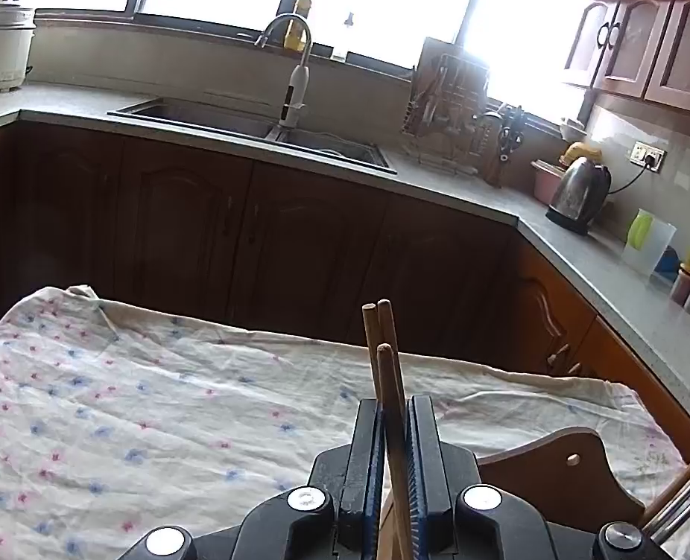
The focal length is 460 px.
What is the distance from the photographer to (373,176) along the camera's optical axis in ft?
3.67

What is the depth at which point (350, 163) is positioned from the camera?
1149 millimetres

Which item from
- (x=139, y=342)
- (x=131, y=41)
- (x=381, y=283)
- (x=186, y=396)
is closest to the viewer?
(x=186, y=396)

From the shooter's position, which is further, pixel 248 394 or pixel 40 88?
pixel 40 88

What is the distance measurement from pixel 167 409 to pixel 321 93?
1.39 metres

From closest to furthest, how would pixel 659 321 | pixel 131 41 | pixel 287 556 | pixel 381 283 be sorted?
pixel 287 556, pixel 659 321, pixel 381 283, pixel 131 41

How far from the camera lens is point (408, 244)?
120.8 centimetres

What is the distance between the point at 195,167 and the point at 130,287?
16.10 inches

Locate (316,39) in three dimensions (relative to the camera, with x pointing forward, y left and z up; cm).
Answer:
(151.3, 12.0, 87.5)

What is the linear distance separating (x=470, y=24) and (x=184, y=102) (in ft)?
3.75

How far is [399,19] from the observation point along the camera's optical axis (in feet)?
5.21

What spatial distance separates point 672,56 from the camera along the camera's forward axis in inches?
36.93

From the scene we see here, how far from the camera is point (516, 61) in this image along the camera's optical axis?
65.73 inches

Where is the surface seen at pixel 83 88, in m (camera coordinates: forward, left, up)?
(1.375, 0.962, 0.691)

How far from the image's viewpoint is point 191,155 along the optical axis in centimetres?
106.7

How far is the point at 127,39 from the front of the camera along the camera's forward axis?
1.42 metres

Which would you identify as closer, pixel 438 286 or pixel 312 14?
pixel 438 286

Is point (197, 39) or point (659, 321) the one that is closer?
point (659, 321)

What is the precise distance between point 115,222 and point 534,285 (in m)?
1.10

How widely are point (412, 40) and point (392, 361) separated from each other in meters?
1.79

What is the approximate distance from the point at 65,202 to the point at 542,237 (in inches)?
49.76

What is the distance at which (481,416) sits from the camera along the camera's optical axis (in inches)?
17.96

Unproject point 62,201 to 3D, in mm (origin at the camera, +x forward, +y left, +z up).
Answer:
(1087, 785, 219)
